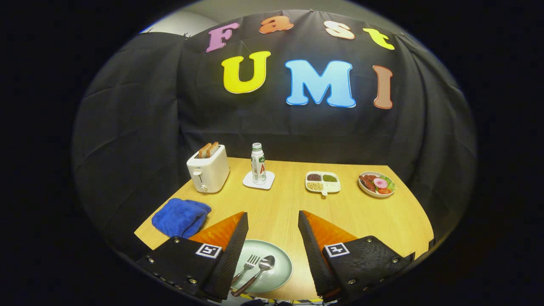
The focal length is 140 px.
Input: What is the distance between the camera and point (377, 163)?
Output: Approximately 874 mm.
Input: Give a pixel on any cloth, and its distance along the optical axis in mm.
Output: (180, 217), 355 mm
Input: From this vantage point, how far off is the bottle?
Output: Looks like 664 mm.
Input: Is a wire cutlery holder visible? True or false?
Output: false
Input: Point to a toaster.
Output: (208, 170)
